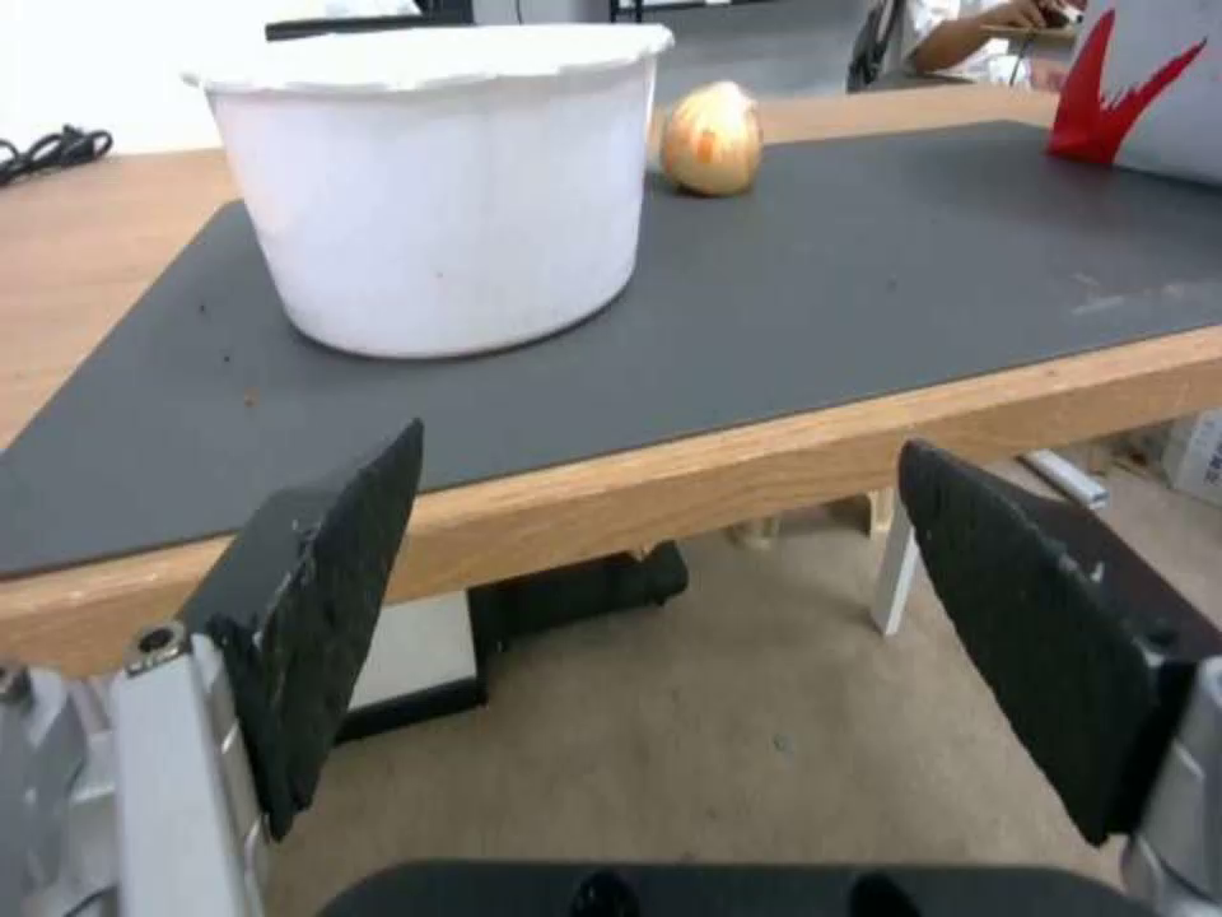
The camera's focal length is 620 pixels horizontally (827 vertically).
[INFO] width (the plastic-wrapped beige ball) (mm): 74
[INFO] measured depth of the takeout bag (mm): 467
